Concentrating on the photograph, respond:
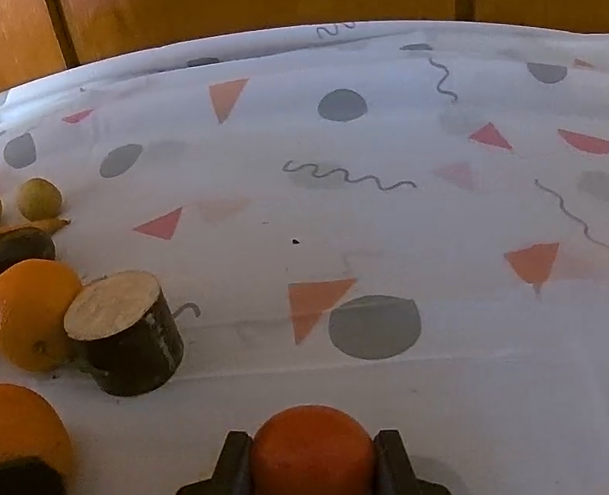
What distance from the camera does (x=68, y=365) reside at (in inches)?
6.12

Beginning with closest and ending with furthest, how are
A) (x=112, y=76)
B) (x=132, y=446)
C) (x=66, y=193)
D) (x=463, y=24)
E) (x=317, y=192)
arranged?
(x=132, y=446), (x=317, y=192), (x=66, y=193), (x=463, y=24), (x=112, y=76)

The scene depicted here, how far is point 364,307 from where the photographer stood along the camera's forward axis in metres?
0.162

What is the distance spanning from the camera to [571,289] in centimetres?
15.6

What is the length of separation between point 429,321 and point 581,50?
0.360m

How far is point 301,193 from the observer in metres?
0.225

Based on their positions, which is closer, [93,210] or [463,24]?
[93,210]

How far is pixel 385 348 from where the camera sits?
0.147 metres

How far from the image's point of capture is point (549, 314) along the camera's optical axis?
0.486 ft

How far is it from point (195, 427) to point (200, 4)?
1.303 ft

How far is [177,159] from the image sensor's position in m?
0.268

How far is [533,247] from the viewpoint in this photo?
17.7cm

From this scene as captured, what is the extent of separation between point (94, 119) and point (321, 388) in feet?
0.837

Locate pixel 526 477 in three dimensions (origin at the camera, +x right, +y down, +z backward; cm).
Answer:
(5.9, 5.9, -10.5)

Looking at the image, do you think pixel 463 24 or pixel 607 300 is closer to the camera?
pixel 607 300

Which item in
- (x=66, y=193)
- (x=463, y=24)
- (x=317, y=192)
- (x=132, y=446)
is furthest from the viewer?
(x=463, y=24)

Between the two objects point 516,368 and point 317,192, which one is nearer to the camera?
point 516,368

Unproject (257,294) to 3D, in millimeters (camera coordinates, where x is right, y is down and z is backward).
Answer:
(-18, 17, -175)

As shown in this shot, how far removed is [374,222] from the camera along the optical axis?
0.201 m

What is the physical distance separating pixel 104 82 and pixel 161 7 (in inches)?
3.58

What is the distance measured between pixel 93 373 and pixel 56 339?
0.019m

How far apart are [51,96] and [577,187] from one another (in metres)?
0.461

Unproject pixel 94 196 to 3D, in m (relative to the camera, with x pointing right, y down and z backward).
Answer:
(-0.120, -0.032, -0.253)
